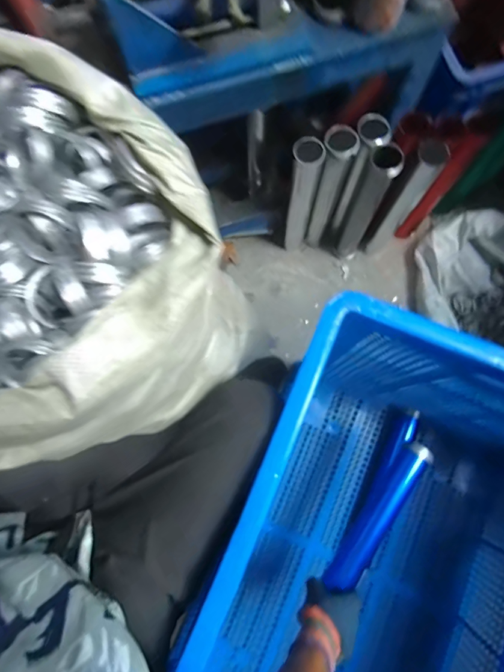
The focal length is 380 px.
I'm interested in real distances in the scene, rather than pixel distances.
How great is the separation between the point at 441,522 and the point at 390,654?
29.8cm

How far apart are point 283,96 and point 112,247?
41.4cm

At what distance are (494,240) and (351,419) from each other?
1.819 feet

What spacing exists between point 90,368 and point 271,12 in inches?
19.99

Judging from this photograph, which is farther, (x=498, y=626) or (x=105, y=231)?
(x=498, y=626)

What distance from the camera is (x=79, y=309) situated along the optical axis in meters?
0.298

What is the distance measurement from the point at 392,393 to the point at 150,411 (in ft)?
2.011

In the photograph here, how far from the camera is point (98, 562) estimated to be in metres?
0.426

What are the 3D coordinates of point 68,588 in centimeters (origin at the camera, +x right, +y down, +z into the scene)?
(-16.2, 22.3, 33.1)

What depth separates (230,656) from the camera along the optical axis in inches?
30.31

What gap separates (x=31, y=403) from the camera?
0.281 metres

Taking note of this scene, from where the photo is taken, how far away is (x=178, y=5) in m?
0.447

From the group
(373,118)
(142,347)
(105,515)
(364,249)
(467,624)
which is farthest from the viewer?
(364,249)

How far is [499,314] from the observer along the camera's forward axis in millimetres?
892

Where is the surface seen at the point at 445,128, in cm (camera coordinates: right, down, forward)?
(34.1, -36.5, 65.9)

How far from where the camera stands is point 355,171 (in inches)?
28.84

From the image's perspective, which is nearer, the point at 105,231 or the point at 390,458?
the point at 105,231

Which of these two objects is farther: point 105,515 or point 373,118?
point 373,118

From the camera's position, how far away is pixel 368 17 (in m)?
0.490

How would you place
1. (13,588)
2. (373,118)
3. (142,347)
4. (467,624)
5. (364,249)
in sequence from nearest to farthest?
(142,347), (13,588), (373,118), (467,624), (364,249)

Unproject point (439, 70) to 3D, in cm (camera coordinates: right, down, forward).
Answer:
(29.8, -42.4, 59.8)

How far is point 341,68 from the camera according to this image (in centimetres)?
53.6

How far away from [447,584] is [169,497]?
0.706 metres
